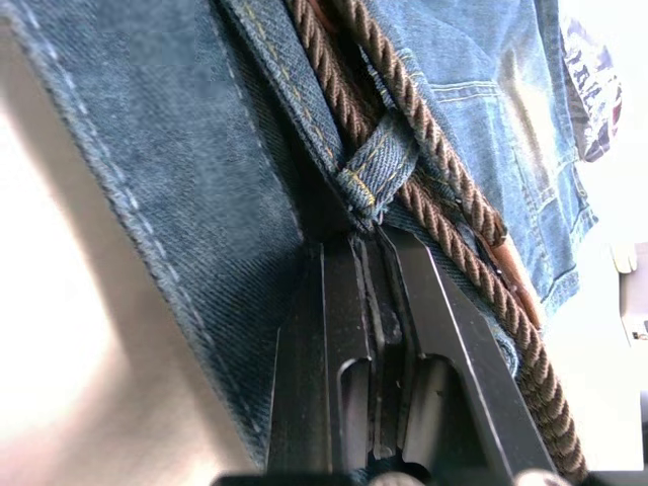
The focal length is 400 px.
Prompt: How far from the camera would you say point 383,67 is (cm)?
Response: 8.5

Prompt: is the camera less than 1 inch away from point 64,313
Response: no

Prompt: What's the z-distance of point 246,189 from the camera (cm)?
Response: 9.3

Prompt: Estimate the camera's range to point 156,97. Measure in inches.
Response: 3.2

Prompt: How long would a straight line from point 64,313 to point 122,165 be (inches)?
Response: 1.3

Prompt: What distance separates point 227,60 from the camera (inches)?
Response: 3.6

